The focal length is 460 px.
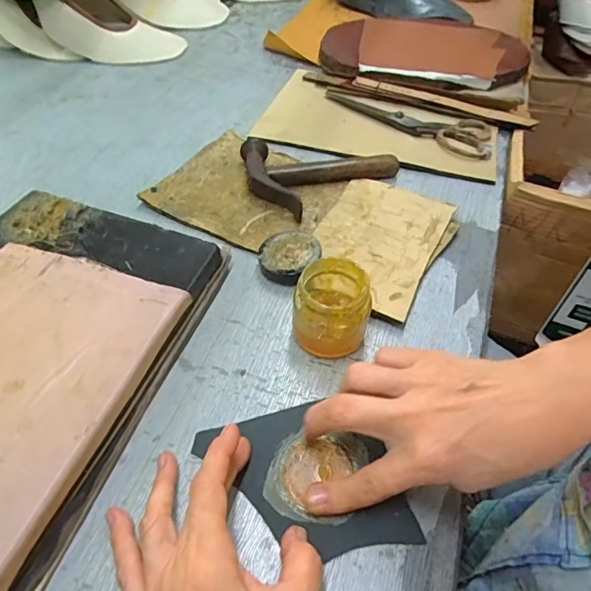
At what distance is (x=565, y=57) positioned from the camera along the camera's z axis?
1139 mm

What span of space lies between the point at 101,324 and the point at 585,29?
1.302m

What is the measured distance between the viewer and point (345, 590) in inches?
10.86

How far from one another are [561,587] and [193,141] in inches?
22.27

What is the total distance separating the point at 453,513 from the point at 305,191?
33.8 cm

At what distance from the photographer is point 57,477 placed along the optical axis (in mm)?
274

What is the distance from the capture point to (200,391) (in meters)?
0.357

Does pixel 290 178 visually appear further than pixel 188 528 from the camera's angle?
Yes

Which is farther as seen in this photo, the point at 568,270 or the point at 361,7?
the point at 361,7

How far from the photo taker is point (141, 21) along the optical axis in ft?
2.494

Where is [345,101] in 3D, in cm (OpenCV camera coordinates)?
(6.9, -26.6, 63.1)

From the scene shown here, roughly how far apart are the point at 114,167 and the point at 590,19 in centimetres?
120.7

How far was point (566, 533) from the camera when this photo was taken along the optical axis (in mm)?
331

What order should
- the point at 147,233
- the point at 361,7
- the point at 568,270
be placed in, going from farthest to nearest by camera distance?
the point at 361,7 > the point at 568,270 > the point at 147,233

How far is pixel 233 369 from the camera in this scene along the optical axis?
368mm

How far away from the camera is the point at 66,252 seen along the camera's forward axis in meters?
0.388

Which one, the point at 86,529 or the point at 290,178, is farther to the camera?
the point at 290,178

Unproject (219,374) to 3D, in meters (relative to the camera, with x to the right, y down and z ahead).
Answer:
(-0.060, 0.063, 0.365)

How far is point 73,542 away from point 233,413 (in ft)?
0.413

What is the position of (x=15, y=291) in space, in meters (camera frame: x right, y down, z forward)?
(-0.216, -0.003, 0.356)

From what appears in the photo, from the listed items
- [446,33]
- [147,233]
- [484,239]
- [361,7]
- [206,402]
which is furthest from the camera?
[361,7]

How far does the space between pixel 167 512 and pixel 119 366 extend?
10.3cm

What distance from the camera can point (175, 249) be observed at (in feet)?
1.296
